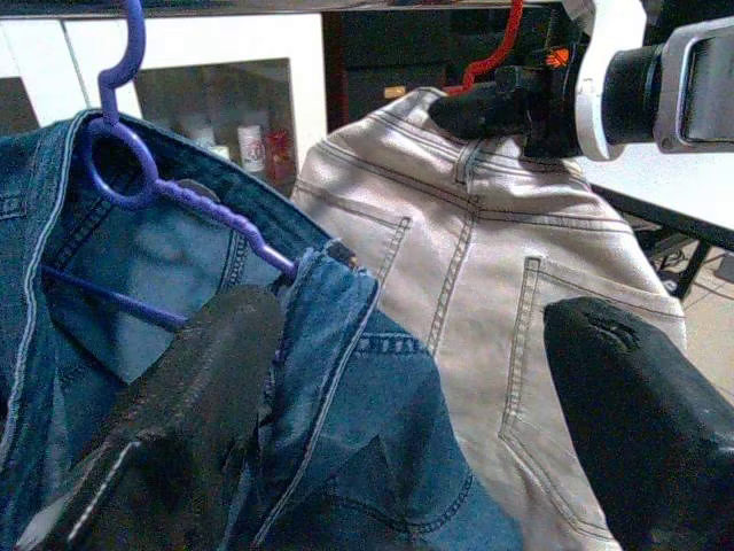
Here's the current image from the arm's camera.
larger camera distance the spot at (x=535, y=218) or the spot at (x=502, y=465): The spot at (x=502, y=465).
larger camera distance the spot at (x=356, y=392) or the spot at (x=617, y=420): The spot at (x=356, y=392).
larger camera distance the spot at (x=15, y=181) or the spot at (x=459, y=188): The spot at (x=459, y=188).
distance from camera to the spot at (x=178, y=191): 20.0 centimeters.
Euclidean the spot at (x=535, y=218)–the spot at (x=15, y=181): 29.4 centimeters.
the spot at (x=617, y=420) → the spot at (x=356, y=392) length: 15.8 centimeters.
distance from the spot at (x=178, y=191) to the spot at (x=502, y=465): 31.8 centimeters.
